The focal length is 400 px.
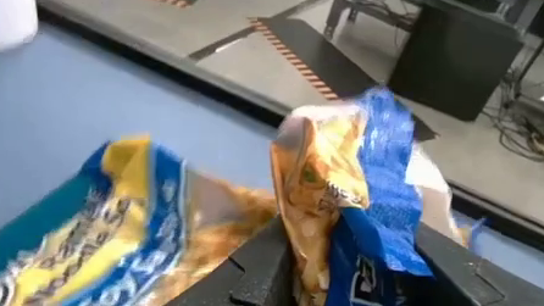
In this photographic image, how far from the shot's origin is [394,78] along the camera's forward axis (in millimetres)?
2440

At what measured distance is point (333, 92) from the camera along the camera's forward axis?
2.301 metres

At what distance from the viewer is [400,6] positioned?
2936mm

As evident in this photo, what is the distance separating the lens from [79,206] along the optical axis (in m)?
0.189

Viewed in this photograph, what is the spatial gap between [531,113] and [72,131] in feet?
10.112

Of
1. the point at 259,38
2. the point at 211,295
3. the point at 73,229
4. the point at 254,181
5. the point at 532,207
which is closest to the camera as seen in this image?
the point at 211,295

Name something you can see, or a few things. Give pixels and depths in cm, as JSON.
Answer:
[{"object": "blue-and-yellow noodle packet", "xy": [351, 226], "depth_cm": 7.5}]

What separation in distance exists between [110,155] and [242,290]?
0.152m

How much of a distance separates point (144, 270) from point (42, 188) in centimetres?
14.6

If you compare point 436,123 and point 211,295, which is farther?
point 436,123

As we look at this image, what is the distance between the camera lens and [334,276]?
76 millimetres

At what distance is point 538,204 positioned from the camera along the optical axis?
1881 millimetres

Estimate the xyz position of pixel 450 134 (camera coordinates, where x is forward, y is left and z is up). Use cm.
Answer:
(223.6, -104.9, 10.8)

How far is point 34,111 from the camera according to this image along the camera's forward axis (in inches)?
12.64

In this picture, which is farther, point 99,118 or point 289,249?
point 99,118

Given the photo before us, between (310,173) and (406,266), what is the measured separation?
2.6 cm

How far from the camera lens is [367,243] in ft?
0.234

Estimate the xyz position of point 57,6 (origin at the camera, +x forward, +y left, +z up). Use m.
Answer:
(0.424, 0.213, 0.146)
